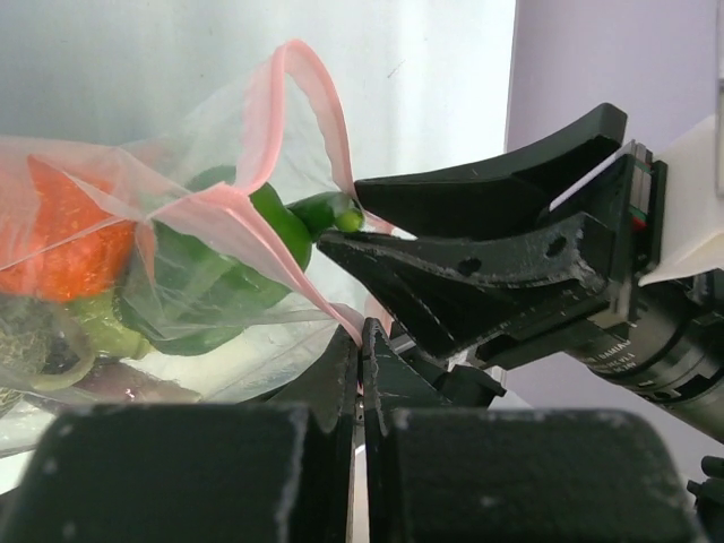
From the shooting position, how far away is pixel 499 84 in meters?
0.634

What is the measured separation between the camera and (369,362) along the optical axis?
0.104m

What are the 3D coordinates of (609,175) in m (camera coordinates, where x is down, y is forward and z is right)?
(-0.036, 0.160, 0.089)

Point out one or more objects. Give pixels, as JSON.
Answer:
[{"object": "zip-top bag", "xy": [259, 125]}]

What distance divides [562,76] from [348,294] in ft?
1.600

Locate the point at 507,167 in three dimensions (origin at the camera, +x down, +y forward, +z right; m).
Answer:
(-0.045, 0.186, 0.060)

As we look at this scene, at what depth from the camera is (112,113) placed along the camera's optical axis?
1.013 ft

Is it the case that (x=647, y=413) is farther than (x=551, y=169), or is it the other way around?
(x=647, y=413)

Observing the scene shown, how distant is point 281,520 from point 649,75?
29.21 inches

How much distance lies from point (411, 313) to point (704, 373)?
11.7 cm

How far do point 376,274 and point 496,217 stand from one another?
0.061m

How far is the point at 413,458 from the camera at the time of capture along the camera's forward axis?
3.2 centimetres

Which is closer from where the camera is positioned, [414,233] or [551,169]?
[551,169]

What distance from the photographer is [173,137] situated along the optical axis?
339 mm

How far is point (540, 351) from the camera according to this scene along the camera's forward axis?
6.81 inches

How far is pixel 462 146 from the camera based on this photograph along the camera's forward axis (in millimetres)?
607

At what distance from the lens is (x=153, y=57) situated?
31.9cm

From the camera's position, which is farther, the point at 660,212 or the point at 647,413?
the point at 647,413
